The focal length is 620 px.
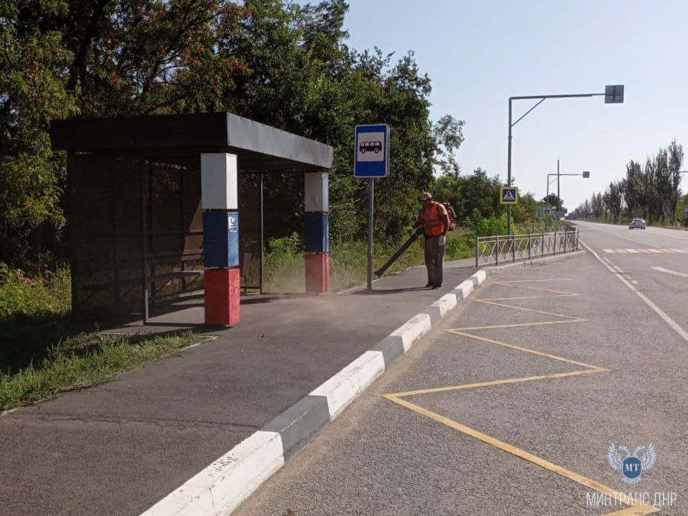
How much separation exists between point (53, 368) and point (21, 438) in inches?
73.5

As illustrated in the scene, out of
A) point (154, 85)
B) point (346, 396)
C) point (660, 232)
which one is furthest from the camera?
point (660, 232)

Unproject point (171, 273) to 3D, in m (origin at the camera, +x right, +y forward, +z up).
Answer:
(-2.61, 9.42, -0.23)

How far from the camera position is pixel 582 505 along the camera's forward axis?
10.8 feet

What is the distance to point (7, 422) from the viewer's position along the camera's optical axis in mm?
4273

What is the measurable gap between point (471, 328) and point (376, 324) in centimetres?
148

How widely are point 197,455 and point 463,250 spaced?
2335 centimetres

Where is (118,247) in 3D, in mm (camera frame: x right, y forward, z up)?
(-3196, 8852, 142)

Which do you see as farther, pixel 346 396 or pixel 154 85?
pixel 154 85

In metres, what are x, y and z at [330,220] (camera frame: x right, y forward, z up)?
(-0.39, 17.55, 1.05)

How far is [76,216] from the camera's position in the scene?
834 centimetres

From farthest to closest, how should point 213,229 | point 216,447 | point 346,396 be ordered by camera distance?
1. point 213,229
2. point 346,396
3. point 216,447

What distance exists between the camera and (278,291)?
1227 cm

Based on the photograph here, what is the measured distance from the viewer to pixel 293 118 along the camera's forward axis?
1612 cm

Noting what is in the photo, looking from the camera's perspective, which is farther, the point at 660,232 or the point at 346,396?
the point at 660,232

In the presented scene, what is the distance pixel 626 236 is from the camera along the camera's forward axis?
1961 inches

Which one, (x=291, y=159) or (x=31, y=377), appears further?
(x=291, y=159)

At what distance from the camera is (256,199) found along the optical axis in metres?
12.4

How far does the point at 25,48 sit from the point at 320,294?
20.7ft

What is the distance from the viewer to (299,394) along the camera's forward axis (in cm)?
493

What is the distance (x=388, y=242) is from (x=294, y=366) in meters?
20.1

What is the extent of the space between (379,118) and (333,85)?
6.35 m

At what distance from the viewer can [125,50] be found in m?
13.0
